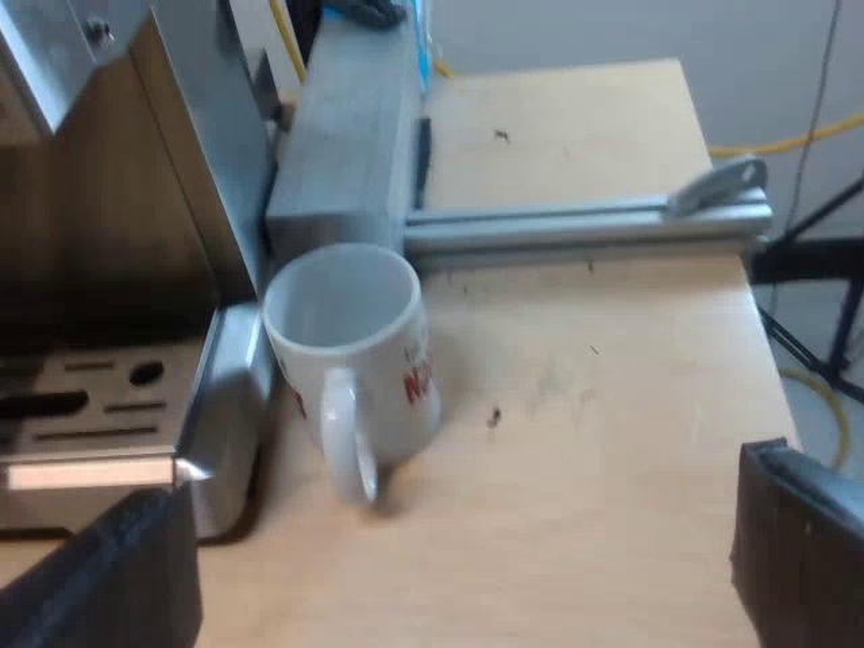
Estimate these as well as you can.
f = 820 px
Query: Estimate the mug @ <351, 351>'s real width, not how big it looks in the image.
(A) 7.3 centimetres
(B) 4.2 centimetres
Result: A
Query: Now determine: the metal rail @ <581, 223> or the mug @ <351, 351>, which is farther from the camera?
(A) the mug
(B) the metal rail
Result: B
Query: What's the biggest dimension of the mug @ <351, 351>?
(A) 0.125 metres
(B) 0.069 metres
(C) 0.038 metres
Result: A
